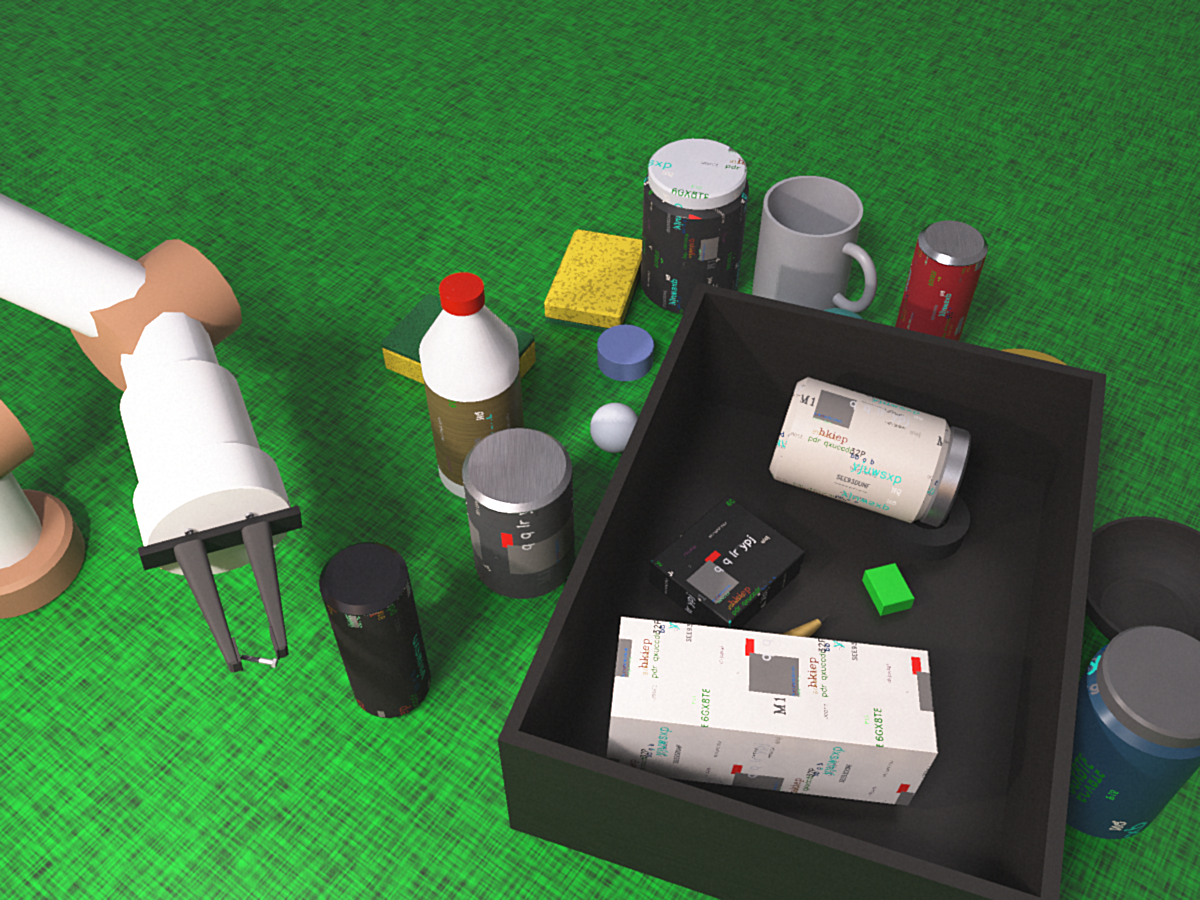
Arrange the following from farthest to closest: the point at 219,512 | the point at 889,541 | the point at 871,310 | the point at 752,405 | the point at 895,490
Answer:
1. the point at 871,310
2. the point at 752,405
3. the point at 889,541
4. the point at 895,490
5. the point at 219,512

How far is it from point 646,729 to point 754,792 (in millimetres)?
107

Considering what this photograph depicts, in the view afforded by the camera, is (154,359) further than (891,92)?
No

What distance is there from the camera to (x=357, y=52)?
52.35 inches

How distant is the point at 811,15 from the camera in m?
1.38

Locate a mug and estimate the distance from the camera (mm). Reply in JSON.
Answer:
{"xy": [807, 256], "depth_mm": 978}

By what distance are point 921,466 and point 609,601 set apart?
23.6 centimetres

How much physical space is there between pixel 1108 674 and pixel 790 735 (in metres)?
0.18

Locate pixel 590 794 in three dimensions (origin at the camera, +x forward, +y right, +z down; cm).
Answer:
(66.2, -0.5, 19.3)

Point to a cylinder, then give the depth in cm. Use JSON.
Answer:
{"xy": [625, 352], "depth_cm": 98.6}

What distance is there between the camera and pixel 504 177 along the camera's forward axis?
117.8cm

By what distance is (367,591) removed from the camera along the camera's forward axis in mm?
696

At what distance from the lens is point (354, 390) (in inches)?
38.88

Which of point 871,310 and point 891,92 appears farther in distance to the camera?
point 891,92

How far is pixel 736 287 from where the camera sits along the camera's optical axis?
1.05m

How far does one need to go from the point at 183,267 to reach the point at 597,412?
32.7 cm

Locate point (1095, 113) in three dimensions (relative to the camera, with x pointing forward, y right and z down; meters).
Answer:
(1.249, 0.525, -0.357)

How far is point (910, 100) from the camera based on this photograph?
1.27m

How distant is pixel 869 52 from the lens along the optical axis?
1.33 metres
